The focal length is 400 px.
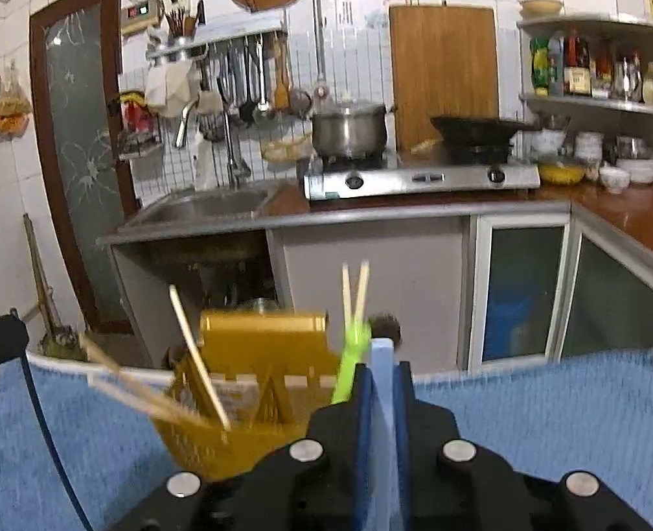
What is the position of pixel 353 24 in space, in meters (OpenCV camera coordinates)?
(0.079, -0.954, 1.383)

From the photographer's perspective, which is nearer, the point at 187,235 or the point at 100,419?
the point at 100,419

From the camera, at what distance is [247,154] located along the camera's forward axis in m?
1.595

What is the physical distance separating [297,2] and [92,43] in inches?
40.92

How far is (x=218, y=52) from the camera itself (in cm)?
142.0

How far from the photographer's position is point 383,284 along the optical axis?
1249 millimetres

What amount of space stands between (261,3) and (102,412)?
154.0cm

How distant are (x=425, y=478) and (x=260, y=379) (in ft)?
0.888

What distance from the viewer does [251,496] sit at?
0.066 meters

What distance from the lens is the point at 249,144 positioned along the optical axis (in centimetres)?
157.9

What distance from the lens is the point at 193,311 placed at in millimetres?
1727

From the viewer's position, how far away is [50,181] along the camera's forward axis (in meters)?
1.779

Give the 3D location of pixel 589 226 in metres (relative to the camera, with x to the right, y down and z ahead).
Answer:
(0.713, -0.110, 0.918)

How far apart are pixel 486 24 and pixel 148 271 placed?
163.0 cm

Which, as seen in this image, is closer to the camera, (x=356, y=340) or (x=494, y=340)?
(x=356, y=340)

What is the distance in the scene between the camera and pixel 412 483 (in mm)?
71

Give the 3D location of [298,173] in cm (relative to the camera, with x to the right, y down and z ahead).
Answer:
(-11.1, -35.7, 153.1)

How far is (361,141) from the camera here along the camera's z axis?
3.945ft

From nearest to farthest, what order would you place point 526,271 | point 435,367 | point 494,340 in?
point 526,271
point 494,340
point 435,367

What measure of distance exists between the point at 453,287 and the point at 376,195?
1.289 feet

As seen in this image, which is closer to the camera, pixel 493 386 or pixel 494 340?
pixel 493 386

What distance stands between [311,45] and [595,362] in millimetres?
1478

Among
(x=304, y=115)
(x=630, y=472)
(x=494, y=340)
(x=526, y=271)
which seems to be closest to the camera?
(x=630, y=472)
